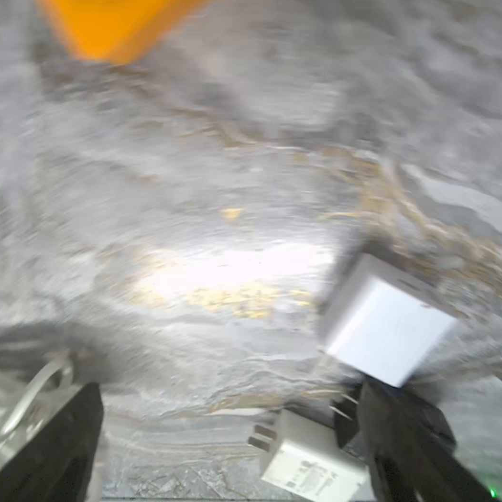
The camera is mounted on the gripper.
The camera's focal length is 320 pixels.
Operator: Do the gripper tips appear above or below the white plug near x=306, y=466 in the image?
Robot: above
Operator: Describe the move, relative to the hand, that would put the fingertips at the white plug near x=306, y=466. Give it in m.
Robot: 0.046m to the right, then 0.142m down, then 0.059m forward
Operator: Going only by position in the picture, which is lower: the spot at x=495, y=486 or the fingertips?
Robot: the spot at x=495, y=486
